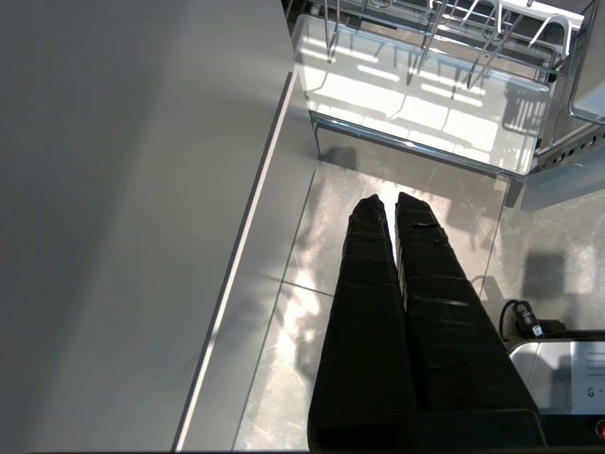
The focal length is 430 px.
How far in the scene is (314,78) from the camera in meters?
0.663

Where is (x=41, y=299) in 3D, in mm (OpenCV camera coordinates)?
(-87, 24, 152)

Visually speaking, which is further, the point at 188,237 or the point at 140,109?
the point at 188,237

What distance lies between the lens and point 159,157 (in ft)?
0.676

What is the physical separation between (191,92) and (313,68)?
1.589ft

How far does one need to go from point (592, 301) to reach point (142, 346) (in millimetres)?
841

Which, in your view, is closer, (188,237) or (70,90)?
(70,90)

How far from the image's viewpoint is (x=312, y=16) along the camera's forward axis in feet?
2.164

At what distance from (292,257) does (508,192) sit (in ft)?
1.442

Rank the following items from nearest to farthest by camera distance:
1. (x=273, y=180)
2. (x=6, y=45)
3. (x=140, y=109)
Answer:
(x=6, y=45), (x=140, y=109), (x=273, y=180)

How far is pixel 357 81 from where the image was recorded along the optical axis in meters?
0.657

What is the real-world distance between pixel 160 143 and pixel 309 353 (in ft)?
2.210

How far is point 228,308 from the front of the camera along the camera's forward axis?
0.368 meters

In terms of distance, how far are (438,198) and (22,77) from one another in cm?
76.6

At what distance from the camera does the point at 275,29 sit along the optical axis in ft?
1.091

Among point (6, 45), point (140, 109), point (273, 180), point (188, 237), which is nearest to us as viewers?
point (6, 45)

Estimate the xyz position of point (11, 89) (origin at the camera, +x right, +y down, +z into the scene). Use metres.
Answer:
(-0.076, -0.036, 0.120)

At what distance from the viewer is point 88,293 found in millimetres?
177

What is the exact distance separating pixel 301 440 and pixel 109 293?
0.717m

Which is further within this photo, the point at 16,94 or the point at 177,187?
the point at 177,187

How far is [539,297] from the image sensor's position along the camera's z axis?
0.778m

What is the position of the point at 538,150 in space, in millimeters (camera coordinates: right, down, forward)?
(359, -117, 612)

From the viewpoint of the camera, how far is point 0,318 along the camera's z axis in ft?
0.450
